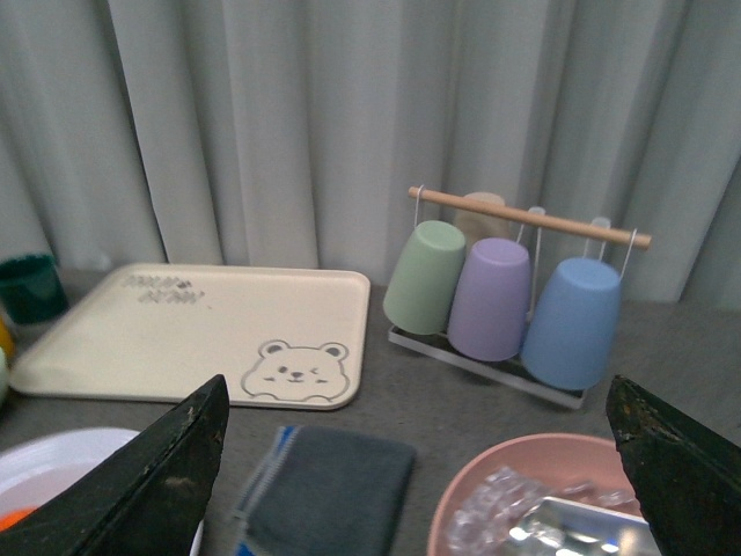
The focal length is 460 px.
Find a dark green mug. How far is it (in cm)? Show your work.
Location: (31, 294)
Endpoints: (19, 257), (41, 321)
Size in pixels = sqrt((41 - 19)^2 + (321 - 257)^2) = 68 px
Physical size ≈ 9.2 cm
Distance from the camera = focal length * physical size / size in pixels = 460 * 9.2 / 68 = 62.2 cm
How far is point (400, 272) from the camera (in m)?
0.493
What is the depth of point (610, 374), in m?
0.528
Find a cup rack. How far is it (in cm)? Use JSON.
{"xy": [511, 373], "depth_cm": 49.8}
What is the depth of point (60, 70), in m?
0.548
